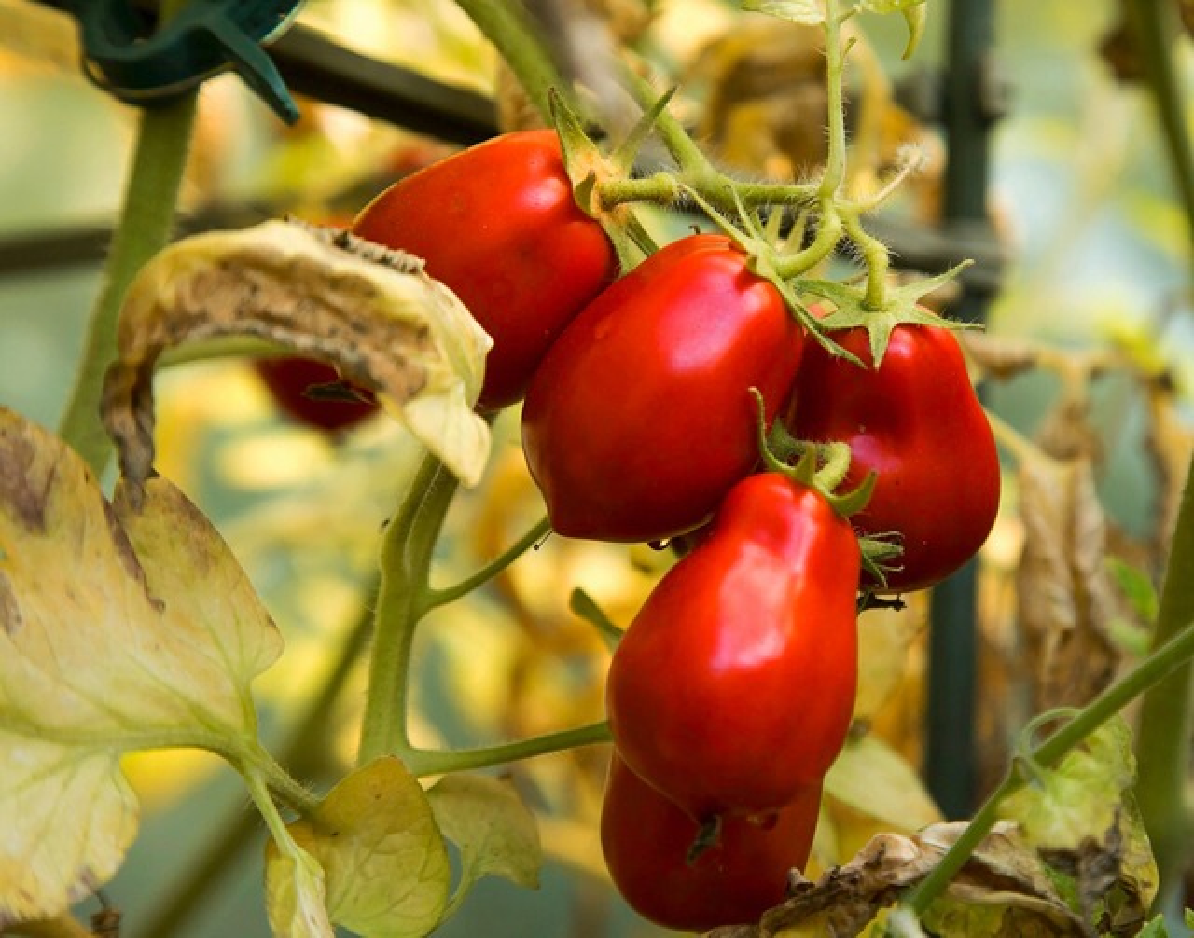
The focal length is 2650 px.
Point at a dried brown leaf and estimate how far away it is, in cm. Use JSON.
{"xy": [312, 323], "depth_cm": 51.3}
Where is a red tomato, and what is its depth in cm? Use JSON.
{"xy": [745, 655], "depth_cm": 52.1}
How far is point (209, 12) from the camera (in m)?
0.635
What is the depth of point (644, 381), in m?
0.539
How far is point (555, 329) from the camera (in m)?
0.566
